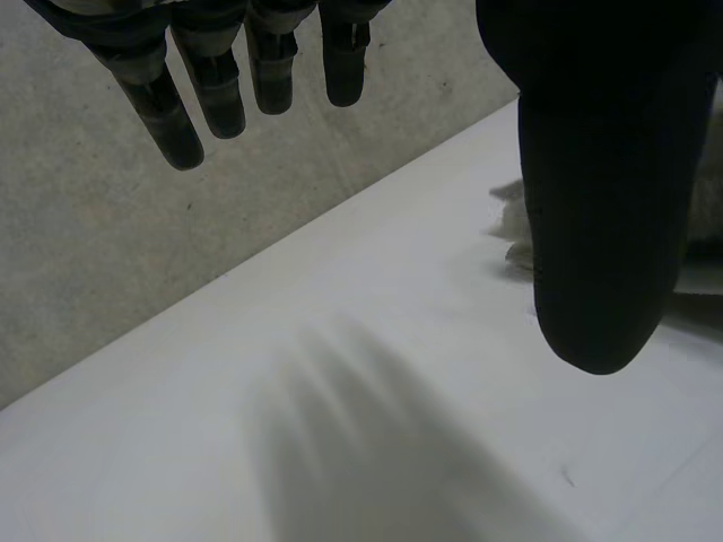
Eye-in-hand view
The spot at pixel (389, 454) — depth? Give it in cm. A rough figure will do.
roughly 27 cm
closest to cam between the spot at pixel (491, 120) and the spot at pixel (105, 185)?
the spot at pixel (105, 185)
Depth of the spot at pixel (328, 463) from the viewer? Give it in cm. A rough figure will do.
roughly 28 cm
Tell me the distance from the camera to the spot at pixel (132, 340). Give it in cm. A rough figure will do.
roughly 56 cm
